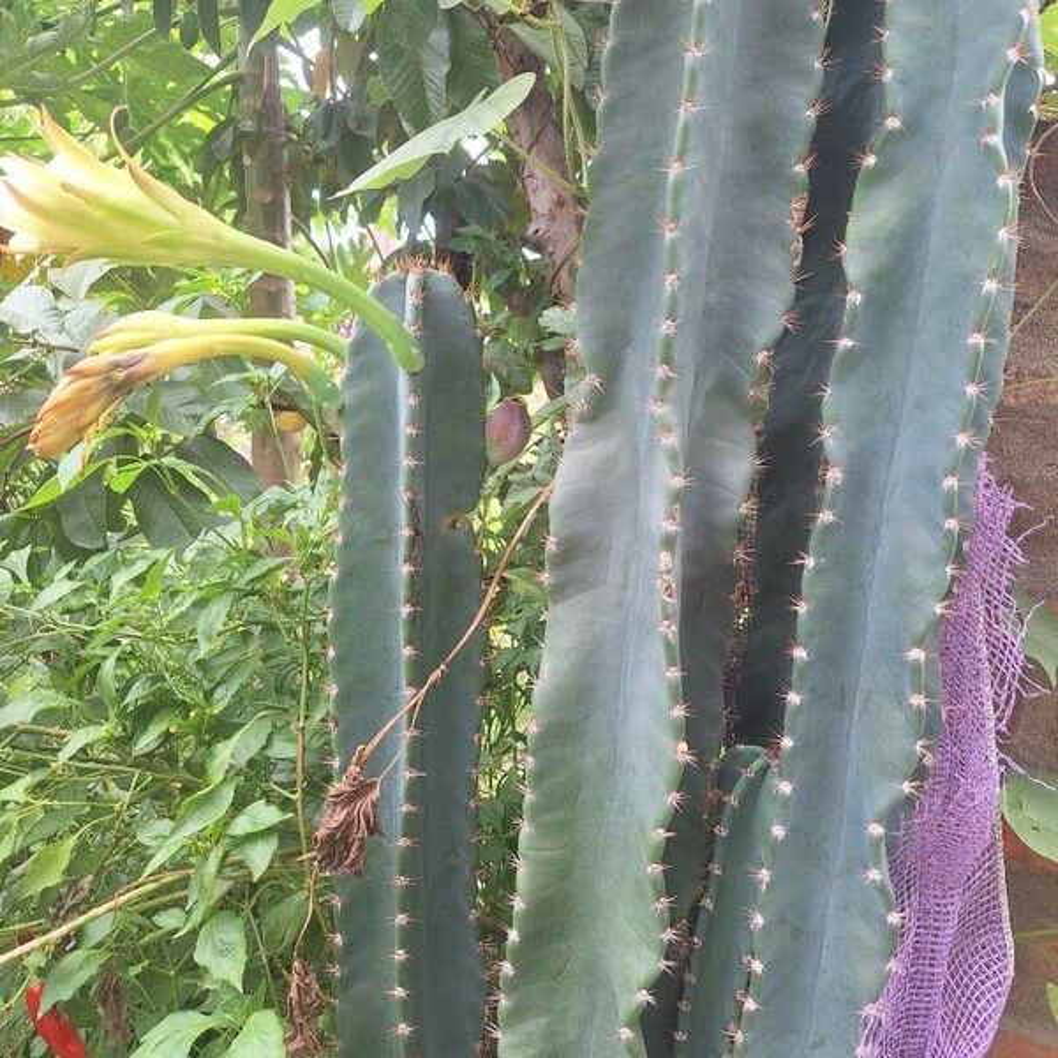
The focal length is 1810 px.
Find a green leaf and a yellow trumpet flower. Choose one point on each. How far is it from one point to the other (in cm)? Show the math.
Green leaf: pixel (447, 134), depth ≈ 129.7 cm
Yellow trumpet flower: pixel (149, 367), depth ≈ 121.5 cm
Difference across the image ≈ 26.2 cm
Depth difference = 129.7 - 121.5 = 8.2 cm
Distance = sqrt(difference across the image^2 + depth difference^2) = sqrt(26.2^2 + 8.2^2) = 27.5 cm
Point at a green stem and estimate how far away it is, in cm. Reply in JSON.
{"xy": [337, 291], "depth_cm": 127.9}
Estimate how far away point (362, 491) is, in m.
1.341
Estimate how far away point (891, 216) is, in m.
1.135
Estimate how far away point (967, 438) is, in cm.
111.1
